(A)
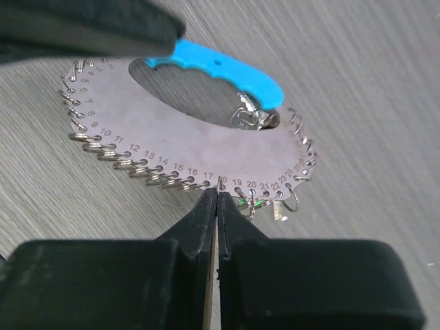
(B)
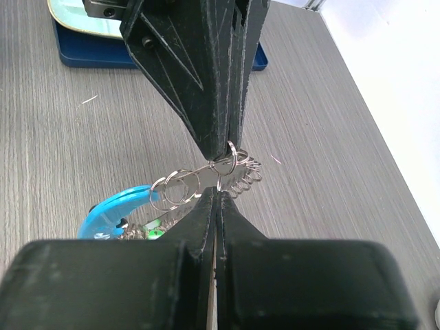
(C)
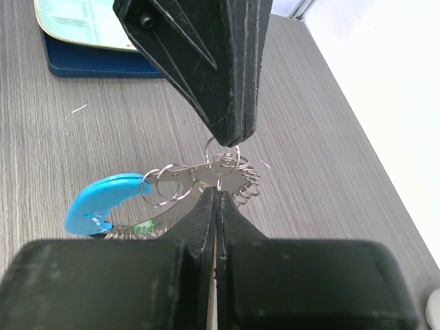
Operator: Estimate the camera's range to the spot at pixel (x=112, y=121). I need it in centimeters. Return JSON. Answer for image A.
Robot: {"value_cm": 16.3}
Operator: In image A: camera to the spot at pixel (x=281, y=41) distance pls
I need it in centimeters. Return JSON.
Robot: {"value_cm": 23.1}
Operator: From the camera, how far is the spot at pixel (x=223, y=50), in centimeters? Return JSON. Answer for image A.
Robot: {"value_cm": 22.2}
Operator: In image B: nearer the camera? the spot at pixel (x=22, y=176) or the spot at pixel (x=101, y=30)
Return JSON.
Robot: {"value": "spot at pixel (x=22, y=176)"}
